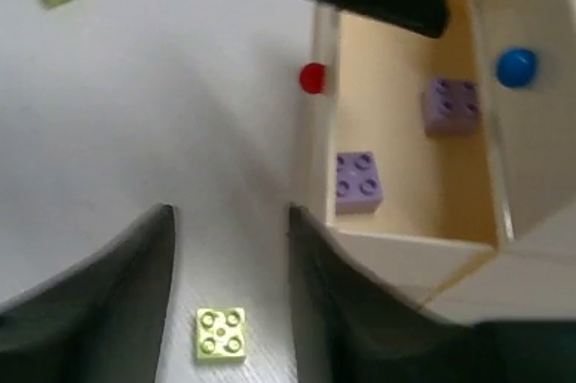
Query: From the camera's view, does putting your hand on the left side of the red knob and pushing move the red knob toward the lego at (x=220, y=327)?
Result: no
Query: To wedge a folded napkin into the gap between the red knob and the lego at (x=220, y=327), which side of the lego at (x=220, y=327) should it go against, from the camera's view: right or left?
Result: right
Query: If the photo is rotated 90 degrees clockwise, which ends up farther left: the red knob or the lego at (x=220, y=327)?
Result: the lego
